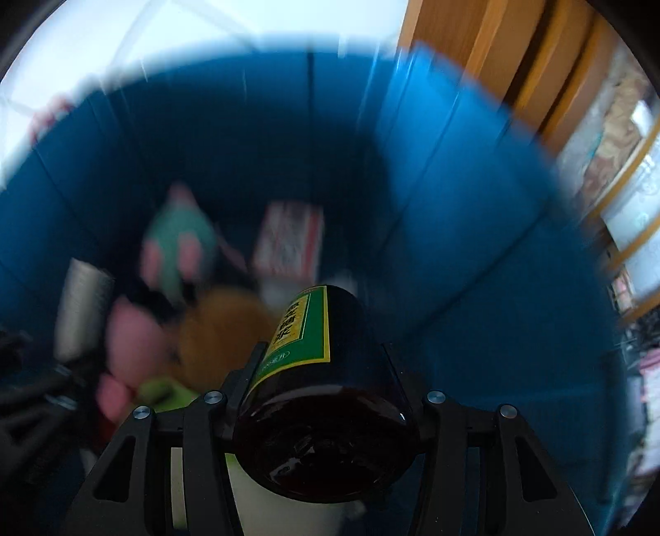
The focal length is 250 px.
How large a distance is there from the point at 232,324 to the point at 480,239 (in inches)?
7.90

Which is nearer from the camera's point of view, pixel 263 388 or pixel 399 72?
pixel 263 388

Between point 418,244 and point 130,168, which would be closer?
point 418,244

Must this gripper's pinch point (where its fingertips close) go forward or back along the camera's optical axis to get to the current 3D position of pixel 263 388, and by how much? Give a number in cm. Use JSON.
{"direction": "back", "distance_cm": 6.0}

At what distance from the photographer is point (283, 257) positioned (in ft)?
1.000

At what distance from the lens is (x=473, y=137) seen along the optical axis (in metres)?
0.106

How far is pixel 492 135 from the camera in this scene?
0.303ft

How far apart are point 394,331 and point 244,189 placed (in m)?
0.266

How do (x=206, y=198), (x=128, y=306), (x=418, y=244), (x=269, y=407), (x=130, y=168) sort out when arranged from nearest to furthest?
1. (x=269, y=407)
2. (x=418, y=244)
3. (x=128, y=306)
4. (x=130, y=168)
5. (x=206, y=198)

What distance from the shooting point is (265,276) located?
11.55 inches

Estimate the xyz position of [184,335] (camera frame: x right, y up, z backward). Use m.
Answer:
(-0.133, -0.050, -0.210)

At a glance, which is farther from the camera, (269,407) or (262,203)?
(262,203)

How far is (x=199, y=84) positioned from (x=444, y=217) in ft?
0.889

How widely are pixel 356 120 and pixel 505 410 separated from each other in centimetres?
29.3

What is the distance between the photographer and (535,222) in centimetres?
7.5

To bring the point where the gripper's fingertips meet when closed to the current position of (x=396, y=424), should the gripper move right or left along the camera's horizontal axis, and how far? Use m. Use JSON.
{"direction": "right", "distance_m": 0.019}

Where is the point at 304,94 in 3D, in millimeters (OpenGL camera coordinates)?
(-23, 197, -215)

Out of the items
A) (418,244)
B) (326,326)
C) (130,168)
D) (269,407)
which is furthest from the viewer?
(130,168)

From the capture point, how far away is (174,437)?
2.37 inches

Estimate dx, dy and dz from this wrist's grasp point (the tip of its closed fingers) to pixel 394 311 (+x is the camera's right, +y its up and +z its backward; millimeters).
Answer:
(56, 12, -76)

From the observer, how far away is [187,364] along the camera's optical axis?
0.203 metres

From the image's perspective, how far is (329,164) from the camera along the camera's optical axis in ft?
0.980

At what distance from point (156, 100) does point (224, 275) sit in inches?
9.10

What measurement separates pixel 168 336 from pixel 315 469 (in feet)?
0.736

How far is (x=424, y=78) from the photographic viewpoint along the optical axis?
0.142 meters

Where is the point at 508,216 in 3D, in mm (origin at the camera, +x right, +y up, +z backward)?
(82, 29, -90)

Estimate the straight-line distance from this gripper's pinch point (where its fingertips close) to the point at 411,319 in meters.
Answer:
0.078
